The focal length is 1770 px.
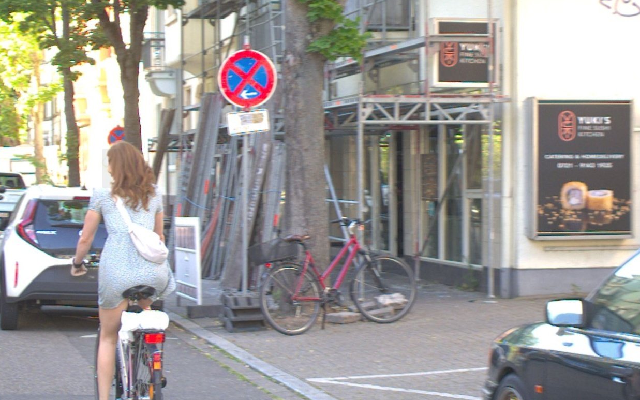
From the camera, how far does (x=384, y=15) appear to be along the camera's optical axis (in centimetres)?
2267

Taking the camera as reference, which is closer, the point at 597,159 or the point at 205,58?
the point at 597,159

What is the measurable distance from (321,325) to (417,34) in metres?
7.92

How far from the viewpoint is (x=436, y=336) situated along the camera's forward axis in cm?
1705

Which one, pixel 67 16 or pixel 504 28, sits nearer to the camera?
pixel 504 28

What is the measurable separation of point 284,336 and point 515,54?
5.00m

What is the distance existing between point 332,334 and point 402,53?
5057 mm

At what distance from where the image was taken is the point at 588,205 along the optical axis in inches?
797

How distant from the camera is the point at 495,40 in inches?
790

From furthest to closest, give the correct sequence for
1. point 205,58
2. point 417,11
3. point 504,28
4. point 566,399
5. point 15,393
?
point 205,58 → point 417,11 → point 504,28 → point 15,393 → point 566,399

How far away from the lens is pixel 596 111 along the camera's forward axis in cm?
2024

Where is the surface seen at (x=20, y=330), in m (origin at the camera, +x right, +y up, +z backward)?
(-3.10, -1.34, -18.26)

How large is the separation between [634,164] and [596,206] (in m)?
0.63

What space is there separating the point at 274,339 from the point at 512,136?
16.2 ft

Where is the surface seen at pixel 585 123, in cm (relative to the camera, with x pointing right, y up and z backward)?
(302, 86, -2019)

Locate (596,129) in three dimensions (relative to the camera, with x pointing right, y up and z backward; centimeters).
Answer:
(314, 80, -2026)

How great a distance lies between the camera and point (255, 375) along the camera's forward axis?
47.9 ft

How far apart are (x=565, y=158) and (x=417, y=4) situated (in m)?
4.95

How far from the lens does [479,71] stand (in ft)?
67.4

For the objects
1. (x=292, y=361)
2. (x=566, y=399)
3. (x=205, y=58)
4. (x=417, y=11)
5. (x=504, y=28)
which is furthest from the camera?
(x=205, y=58)

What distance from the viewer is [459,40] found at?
19908mm

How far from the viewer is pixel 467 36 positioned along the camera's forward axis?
20471 mm

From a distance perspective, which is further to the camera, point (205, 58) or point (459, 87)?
point (205, 58)
